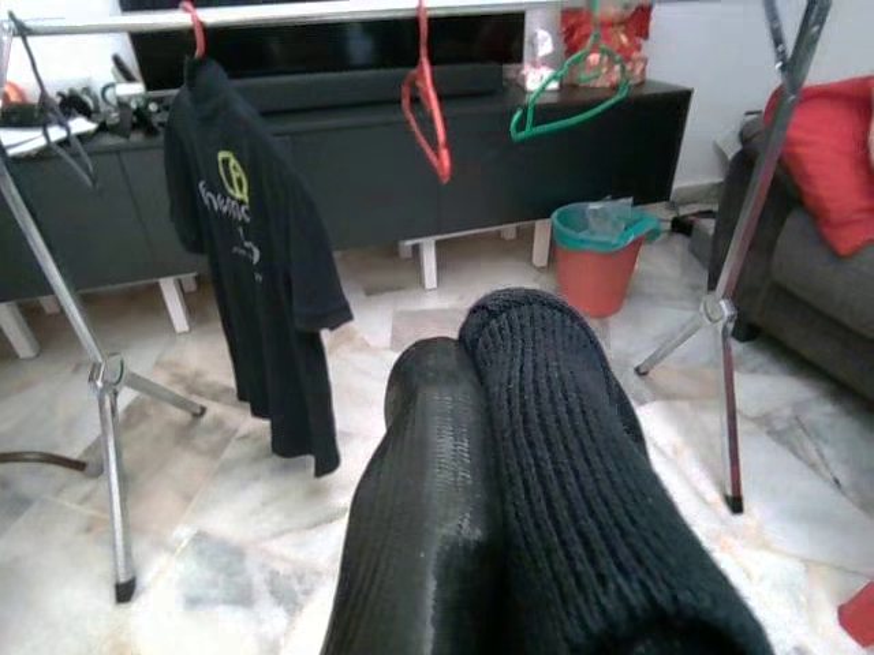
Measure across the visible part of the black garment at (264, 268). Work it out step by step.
Actual size ≈ 62.9 cm
Opposite edges: (187, 61), (338, 464)
Size in pixels = √((338 - 187)² + (464 - 61)²) = 430 px
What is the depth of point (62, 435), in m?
1.226
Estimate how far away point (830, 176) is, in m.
1.068
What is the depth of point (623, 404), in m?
0.087
